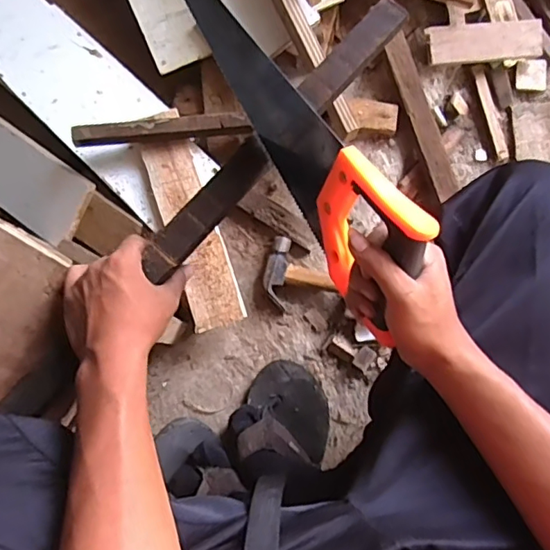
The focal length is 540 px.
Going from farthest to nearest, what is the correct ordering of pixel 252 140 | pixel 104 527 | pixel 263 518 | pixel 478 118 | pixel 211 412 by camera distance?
pixel 478 118
pixel 211 412
pixel 252 140
pixel 263 518
pixel 104 527

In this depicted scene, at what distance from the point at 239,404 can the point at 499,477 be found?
0.374 m

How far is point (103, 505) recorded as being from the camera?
34.7cm

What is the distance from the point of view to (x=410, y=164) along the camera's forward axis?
749mm

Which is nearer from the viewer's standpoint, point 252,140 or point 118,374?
point 118,374

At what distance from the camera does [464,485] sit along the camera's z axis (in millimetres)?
407

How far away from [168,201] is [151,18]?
0.256m

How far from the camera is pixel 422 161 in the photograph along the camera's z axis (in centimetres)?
74.4

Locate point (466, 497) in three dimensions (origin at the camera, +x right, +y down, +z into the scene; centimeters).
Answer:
(14.3, 16.6, 40.3)

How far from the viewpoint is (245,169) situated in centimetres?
50.4

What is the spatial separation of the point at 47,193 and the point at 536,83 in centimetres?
70.9

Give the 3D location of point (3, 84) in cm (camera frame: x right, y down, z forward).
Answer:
(-37.0, -26.0, 74.5)

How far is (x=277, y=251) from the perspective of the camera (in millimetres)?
712

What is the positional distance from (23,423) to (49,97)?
18.67 inches

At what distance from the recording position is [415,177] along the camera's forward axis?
74.9 centimetres

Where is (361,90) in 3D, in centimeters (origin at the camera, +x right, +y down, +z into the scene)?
(12.4, -26.4, 75.8)

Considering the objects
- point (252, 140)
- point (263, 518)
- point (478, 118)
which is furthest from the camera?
point (478, 118)

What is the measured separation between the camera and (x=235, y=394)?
2.317 feet

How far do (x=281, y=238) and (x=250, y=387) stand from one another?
0.197 m

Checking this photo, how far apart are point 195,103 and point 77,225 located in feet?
0.765

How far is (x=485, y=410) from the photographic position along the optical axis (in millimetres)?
390

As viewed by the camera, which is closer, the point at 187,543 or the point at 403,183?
the point at 187,543

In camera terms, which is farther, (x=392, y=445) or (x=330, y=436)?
(x=330, y=436)
